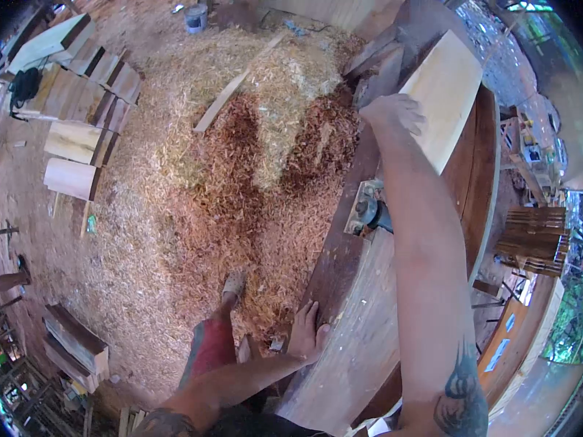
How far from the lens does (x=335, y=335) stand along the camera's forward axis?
501 mm

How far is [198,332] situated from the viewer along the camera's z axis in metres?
0.70

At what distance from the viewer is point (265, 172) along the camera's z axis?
0.85 m

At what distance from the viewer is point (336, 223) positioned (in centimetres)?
62.1

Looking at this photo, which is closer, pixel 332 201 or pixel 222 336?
pixel 222 336

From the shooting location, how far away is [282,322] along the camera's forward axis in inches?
39.12

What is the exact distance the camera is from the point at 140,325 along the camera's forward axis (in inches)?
43.00

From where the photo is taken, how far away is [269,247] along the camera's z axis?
105.1 cm

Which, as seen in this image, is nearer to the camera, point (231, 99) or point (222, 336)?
point (222, 336)

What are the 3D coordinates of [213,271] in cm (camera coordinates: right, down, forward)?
(-41.8, 28.1, 112.6)

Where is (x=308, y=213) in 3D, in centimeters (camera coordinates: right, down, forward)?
(6.8, -1.9, 91.0)

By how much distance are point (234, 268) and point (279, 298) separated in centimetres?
27.3

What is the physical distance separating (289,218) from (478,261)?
73.6 cm

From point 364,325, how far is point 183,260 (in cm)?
93.3

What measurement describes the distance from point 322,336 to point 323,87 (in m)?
0.90

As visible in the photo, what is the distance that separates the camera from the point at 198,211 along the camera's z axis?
2.947 feet

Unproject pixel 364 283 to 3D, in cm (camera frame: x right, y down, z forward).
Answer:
(17.6, 15.4, 50.4)

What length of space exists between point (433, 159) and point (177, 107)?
0.92m

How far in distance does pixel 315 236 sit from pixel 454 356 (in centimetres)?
72.5

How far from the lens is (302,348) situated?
18.59 inches
